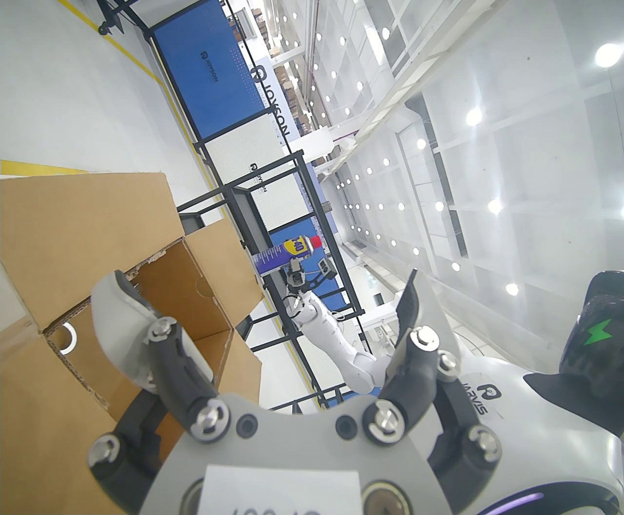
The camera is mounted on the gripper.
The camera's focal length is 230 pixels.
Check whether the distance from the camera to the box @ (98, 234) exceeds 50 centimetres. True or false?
False.
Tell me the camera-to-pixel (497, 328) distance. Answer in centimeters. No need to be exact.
425 centimetres.
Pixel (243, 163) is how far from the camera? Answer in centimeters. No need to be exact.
308 centimetres.
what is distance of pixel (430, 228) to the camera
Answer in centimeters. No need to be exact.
497 centimetres.
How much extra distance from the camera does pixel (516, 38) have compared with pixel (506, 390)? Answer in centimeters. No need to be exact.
180 centimetres.
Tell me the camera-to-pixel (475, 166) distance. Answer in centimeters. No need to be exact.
346 centimetres.
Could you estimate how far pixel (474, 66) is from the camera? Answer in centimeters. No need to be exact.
276 centimetres.
